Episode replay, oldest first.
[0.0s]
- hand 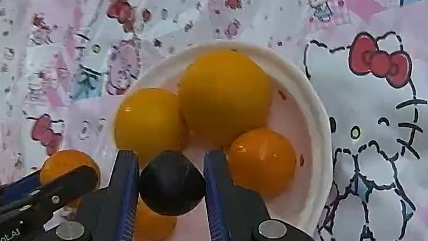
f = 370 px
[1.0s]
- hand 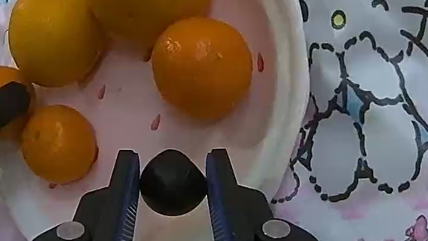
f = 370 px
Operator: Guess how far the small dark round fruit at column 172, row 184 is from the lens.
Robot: about 4.4 inches
